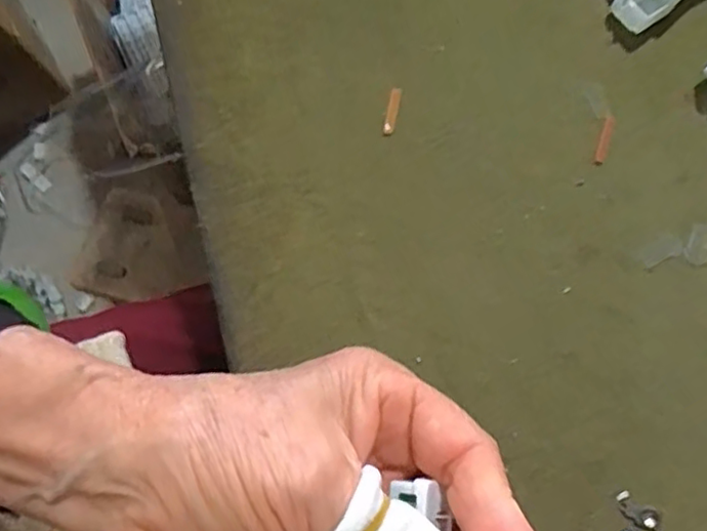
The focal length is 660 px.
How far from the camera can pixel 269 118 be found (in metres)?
0.283

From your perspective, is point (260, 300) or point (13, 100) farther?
point (13, 100)

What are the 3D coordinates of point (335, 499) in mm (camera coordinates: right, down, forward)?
(-4, 59, 166)

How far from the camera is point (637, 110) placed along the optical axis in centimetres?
27.9

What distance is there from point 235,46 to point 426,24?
0.085 meters

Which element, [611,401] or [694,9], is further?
[694,9]

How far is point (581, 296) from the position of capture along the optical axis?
0.258m

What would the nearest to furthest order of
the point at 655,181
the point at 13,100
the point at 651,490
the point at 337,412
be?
1. the point at 337,412
2. the point at 651,490
3. the point at 655,181
4. the point at 13,100

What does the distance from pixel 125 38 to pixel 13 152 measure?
1.070 ft

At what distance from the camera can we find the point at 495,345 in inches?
9.98

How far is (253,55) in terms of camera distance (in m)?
0.291

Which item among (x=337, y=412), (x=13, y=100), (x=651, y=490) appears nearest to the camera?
(x=337, y=412)

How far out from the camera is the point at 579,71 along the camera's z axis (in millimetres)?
286

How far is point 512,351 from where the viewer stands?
253 millimetres

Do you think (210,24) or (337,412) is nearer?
(337,412)

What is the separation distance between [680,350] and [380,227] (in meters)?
0.125

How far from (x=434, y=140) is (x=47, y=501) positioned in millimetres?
192

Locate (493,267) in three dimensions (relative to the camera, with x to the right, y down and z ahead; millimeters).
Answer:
(55, 1, 262)

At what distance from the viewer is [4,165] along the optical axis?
1.043 meters

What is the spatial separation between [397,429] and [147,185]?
673 mm

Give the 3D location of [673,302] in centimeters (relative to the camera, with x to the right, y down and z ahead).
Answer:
(12.5, 1.5, 25.7)

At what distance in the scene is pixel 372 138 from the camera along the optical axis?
278 millimetres

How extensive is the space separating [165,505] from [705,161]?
0.244 metres
